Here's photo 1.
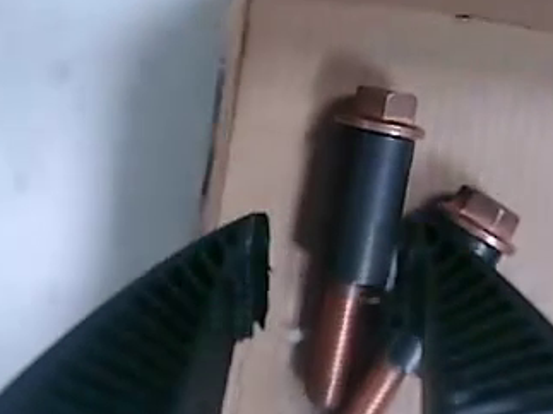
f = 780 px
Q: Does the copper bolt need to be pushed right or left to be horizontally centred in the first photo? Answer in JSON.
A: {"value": "left"}
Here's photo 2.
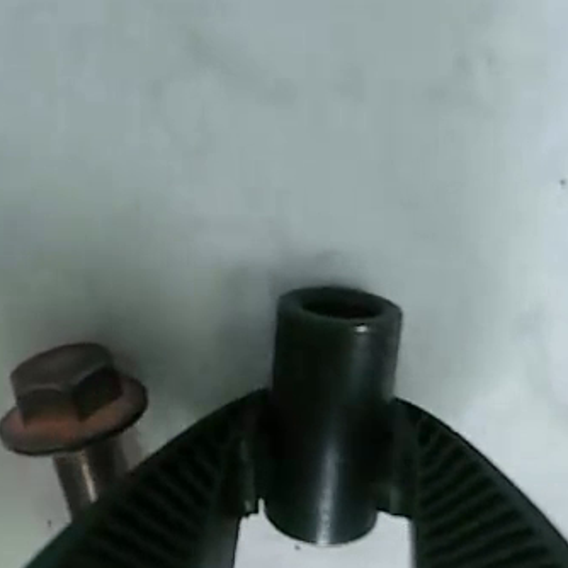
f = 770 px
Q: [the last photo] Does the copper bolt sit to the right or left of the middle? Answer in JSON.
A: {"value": "left"}
